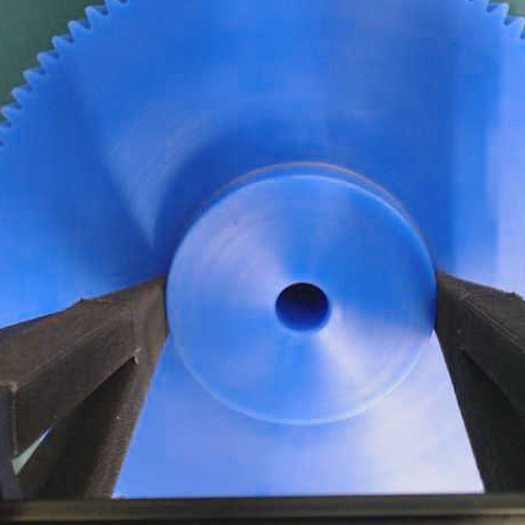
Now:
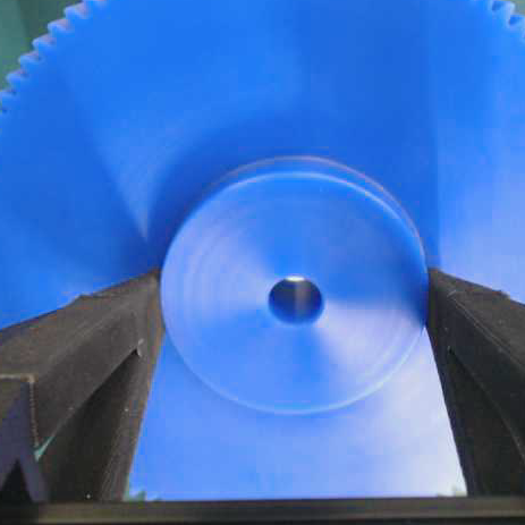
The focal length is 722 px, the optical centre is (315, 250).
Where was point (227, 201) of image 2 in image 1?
moved
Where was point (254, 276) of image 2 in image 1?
moved
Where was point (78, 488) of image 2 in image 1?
on the gripper
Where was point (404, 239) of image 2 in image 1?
moved
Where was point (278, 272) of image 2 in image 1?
moved
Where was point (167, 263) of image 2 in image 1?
moved
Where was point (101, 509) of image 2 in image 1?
on the gripper
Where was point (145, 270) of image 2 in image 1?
moved
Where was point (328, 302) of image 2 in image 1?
moved
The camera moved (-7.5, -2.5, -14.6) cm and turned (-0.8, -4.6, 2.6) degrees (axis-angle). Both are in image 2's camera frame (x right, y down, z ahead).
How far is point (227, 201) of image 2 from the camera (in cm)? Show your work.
In image 1: it moved, so can't triangulate
Estimated depth ~ 16.1 cm
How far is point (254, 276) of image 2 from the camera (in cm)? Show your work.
In image 1: it moved, so can't triangulate
Estimated depth ~ 16.9 cm
